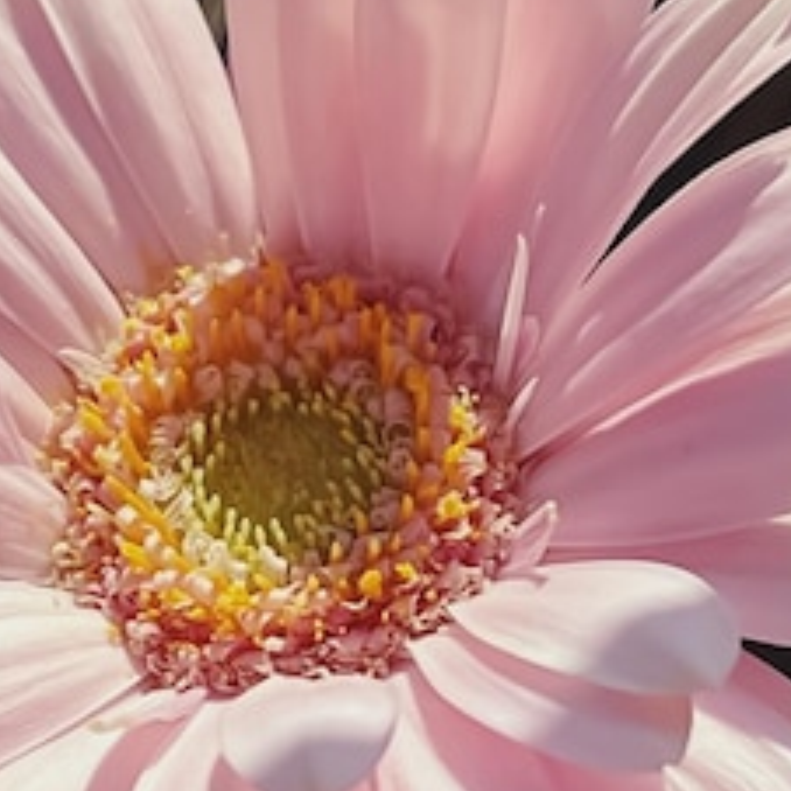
The orange pollen ring at 281,474 or the surface at 509,687, which one's closer? -> surface at 509,687
The surface at 295,288 — depth? Answer in centimetres. Just the number. -> 26.7
Need depth of the surface at 281,481 from the camera. Answer in centimetres. Just the number. -> 27.6
